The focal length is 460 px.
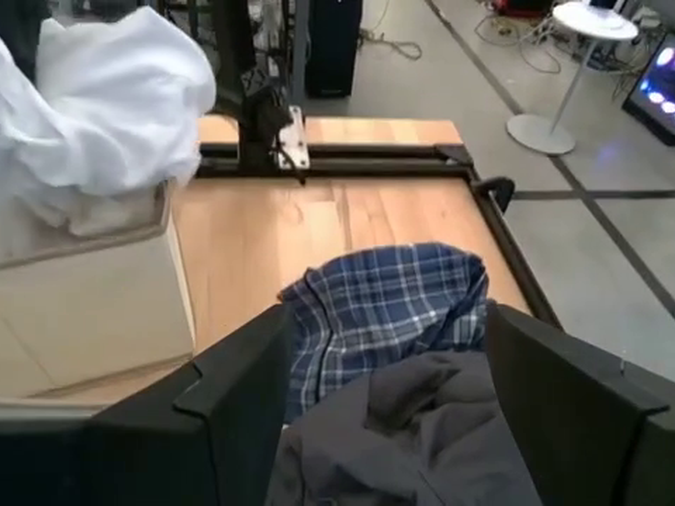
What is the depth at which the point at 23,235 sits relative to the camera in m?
0.393

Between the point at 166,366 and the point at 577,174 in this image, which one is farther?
the point at 577,174

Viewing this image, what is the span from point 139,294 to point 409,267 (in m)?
0.265

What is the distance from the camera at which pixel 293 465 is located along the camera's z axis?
0.350m

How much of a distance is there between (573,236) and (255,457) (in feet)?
7.869

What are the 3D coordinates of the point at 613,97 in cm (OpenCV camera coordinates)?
(205.2, -115.4, 327.8)

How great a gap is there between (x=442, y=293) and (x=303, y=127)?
48.7 centimetres

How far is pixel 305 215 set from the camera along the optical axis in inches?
28.62

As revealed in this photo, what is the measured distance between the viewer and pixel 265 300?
1.986 ft

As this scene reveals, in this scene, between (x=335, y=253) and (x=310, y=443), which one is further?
(x=335, y=253)

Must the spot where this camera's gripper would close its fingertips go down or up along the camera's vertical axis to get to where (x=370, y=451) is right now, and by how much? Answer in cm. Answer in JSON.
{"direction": "down", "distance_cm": 12.7}

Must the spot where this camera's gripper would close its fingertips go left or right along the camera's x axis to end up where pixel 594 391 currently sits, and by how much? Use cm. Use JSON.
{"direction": "right", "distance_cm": 2.3}

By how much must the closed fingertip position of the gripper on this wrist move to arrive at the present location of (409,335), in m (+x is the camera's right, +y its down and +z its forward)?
(0.057, 0.062, 0.336)

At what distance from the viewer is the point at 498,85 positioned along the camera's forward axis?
10.600 feet

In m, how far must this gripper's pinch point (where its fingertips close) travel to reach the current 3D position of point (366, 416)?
0.287

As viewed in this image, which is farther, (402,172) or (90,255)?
(402,172)

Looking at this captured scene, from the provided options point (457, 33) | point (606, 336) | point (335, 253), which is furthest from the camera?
point (457, 33)

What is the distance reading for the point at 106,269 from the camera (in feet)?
1.250

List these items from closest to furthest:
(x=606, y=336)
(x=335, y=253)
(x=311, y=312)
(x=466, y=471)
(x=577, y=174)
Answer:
(x=466, y=471) → (x=311, y=312) → (x=335, y=253) → (x=606, y=336) → (x=577, y=174)

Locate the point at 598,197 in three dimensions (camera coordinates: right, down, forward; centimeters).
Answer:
(141.9, -30.2, 240.8)

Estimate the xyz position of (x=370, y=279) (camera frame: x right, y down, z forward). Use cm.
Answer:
(3.4, 2.7, 46.8)

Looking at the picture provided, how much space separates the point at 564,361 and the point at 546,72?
13.131ft

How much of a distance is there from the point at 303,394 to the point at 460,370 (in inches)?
6.41

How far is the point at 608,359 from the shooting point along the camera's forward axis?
73mm

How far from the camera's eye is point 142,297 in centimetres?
42.4

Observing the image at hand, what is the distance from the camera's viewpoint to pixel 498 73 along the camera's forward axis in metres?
3.360

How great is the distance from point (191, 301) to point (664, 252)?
2369 mm
